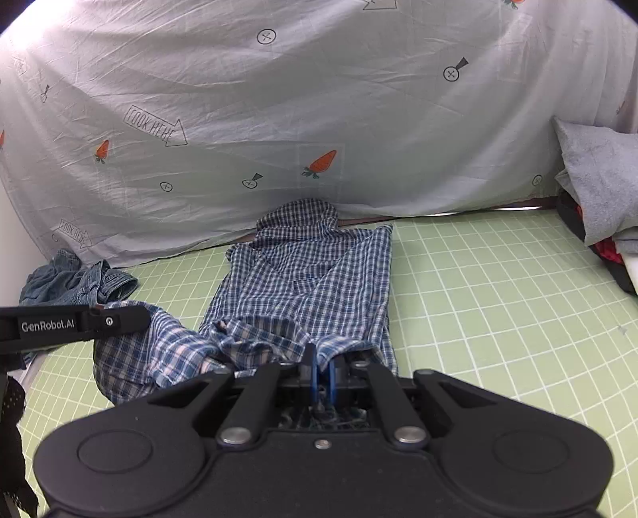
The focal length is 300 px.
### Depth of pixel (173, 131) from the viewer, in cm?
I'd say 42 cm.

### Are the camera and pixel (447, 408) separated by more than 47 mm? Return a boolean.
True

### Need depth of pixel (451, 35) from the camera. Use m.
Maybe 0.31 m.

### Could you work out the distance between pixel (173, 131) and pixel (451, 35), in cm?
Roughly 48 cm.

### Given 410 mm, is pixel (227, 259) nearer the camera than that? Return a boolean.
False

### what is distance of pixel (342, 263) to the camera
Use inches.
Roughly 16 in from the viewpoint.

